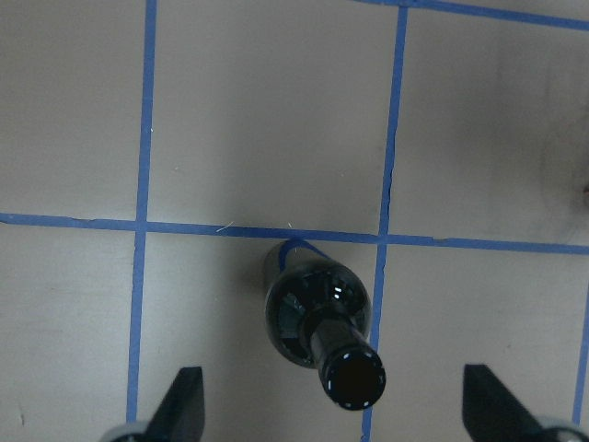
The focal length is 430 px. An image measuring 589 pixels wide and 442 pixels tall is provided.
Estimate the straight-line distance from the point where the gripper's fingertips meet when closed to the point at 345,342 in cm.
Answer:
3.4

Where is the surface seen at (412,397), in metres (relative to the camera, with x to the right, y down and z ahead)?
(0.122, 0.190, 0.455)

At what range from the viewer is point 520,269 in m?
0.459

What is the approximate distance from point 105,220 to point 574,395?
53.9 centimetres

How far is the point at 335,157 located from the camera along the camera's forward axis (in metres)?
0.428

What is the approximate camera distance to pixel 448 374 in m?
0.458

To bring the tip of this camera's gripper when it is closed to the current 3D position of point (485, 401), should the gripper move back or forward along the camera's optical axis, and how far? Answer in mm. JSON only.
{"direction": "back", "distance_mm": 33}

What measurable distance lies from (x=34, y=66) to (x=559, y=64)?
523mm

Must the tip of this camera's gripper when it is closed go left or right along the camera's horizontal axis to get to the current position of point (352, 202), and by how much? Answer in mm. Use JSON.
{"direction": "right", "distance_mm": 43}

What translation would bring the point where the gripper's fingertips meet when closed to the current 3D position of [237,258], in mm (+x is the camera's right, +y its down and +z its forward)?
(-72, -20, 264)

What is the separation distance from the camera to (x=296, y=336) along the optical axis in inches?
10.11

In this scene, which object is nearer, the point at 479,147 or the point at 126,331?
the point at 126,331

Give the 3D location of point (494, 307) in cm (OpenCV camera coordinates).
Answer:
(21.2, 9.4, 45.9)

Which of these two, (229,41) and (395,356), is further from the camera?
(395,356)

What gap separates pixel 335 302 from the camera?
25.6 cm

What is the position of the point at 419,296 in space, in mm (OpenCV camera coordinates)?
(127, 80, 448)

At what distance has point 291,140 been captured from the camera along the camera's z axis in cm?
42.2

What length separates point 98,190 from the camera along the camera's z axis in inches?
15.94

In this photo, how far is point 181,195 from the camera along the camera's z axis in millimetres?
414

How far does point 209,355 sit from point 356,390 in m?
0.276

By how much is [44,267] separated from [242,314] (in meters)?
0.193

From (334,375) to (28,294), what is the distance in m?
0.351

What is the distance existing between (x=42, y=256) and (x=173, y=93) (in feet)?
0.652

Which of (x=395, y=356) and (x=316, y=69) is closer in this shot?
(x=316, y=69)

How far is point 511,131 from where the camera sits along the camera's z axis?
0.447 metres
